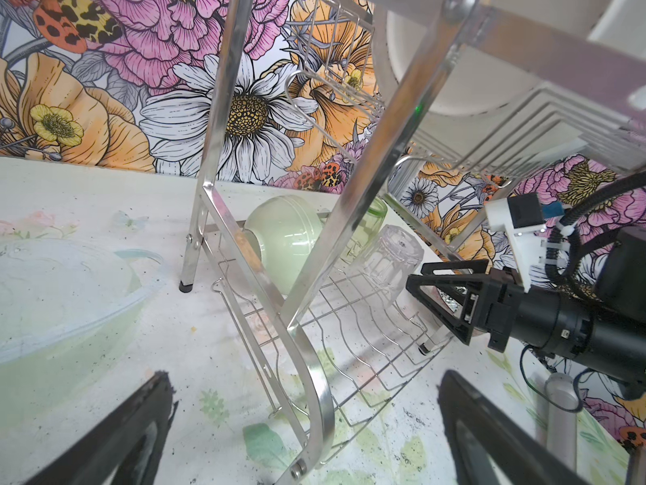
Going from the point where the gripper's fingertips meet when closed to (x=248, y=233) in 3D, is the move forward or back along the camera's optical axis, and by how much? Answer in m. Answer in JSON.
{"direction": "forward", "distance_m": 0.186}

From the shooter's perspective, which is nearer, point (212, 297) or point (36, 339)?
point (36, 339)

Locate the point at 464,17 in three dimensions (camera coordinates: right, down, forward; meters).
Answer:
(0.049, -0.074, 0.096)

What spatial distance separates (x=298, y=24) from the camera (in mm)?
467

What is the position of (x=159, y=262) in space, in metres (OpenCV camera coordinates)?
(-0.220, 0.025, 0.351)

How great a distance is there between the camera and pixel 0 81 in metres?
0.328

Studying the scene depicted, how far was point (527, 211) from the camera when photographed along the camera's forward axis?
280 mm

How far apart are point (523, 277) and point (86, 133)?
62.7cm

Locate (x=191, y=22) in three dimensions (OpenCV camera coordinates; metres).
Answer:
(-0.201, -0.312, 0.391)

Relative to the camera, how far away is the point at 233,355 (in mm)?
313

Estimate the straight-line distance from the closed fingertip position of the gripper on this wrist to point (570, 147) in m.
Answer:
0.214

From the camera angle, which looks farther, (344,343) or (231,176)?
(231,176)

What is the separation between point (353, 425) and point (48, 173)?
52.4cm

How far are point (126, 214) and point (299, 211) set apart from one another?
0.278 meters

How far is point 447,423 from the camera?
9.7 centimetres

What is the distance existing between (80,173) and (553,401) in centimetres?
84.6

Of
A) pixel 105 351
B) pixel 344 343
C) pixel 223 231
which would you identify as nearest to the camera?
pixel 223 231

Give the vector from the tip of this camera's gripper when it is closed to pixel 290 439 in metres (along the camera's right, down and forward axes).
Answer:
(-0.028, 0.138, 0.184)

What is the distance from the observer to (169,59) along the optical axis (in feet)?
1.330

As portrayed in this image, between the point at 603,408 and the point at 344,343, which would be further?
the point at 603,408

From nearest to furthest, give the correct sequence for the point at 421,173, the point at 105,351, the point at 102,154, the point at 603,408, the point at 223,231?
the point at 223,231 < the point at 105,351 < the point at 102,154 < the point at 603,408 < the point at 421,173

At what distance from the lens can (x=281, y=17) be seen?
44.9 cm

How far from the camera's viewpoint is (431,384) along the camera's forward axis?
16.63 inches

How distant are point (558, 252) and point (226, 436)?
0.364 meters

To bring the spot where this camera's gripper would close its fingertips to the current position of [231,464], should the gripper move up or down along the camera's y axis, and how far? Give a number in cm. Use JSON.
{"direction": "down", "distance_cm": 13.6}

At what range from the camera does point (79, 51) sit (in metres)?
0.349

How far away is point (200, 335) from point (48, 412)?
0.131 m
